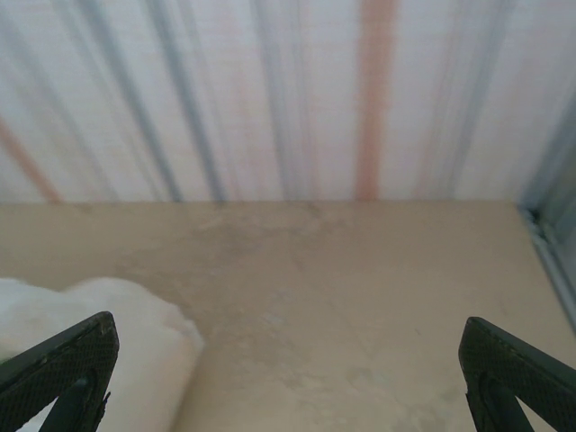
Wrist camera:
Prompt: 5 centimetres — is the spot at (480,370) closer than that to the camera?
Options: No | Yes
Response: No

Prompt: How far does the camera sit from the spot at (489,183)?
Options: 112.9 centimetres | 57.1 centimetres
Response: 57.1 centimetres

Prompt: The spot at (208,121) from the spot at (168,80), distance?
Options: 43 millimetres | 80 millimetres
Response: 80 millimetres

